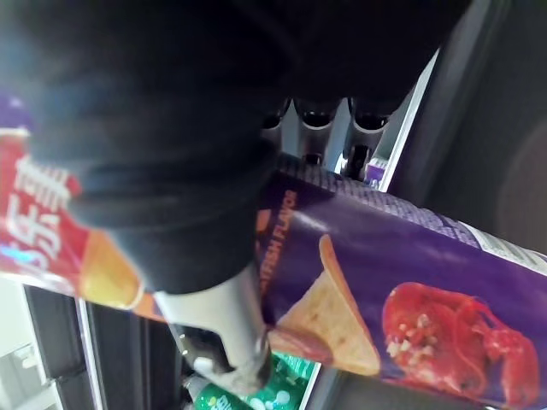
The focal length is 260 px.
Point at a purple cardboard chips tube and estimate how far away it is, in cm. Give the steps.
Position in the image: (380, 286)
Edge pixels: (381, 378), (431, 212)
Size in the image = √((431 - 381)² + (378 - 212)²) = 173 px
Physical size ≈ 6.7 cm
Depth = focal length × physical size / size in the image = 260 × 6.7 / 173 = 10.1 cm
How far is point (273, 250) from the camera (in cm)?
9.1
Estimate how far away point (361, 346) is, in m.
0.096
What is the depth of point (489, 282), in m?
0.096
